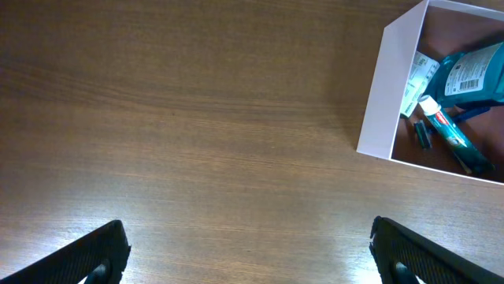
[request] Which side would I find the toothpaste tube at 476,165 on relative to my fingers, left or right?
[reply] Right, that's it.
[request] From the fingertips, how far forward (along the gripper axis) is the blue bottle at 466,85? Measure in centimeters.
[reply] Still 24.0cm.
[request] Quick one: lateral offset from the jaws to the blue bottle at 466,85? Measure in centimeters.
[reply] Something like 26.2cm to the right.
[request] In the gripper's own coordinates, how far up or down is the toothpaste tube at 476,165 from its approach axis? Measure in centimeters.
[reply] Go 11.8cm down.
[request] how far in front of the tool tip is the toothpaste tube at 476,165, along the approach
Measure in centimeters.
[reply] 24.4cm along the approach axis.
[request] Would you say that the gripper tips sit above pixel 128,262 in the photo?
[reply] Yes.
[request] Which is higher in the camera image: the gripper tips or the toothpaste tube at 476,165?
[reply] In the camera image, the toothpaste tube at 476,165 appears higher than the gripper tips.
